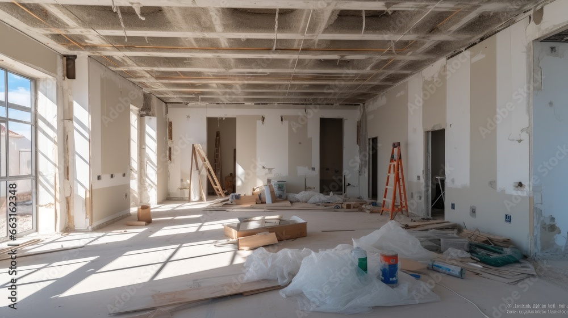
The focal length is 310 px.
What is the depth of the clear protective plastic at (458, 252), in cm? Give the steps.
Endpoints: (443, 252), (470, 255)
Physical size ~ 36.2 cm
Size in pixels = sqrt((470 - 443)**2 + (255 - 252)**2) = 27 px
Distance = focal length * physical size / size in pixels = 310 * 36.2 / 27 = 415.6 cm
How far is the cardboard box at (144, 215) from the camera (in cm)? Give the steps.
Endpoints: (147, 205), (147, 223)
Physical size ~ 38.1 cm
Size in pixels = 223 - 205 = 18 px
Distance = focal length * physical size / size in pixels = 310 * 38.1 / 18 = 656.2 cm
